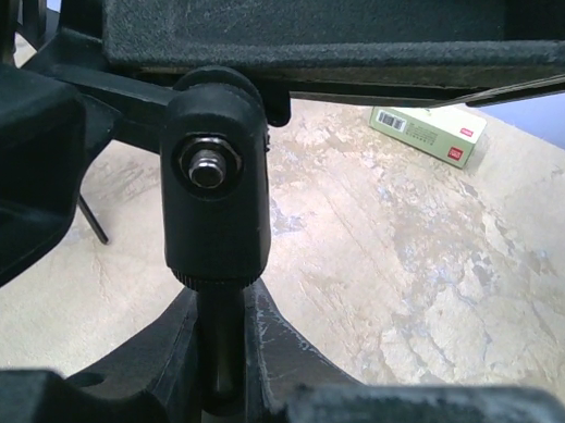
### Looking at this photo, what's the depth of the pivot knuckle (m)?
0.084

### Tell me the distance from the viewpoint to the spot at x=232, y=334. In m, please.
0.106

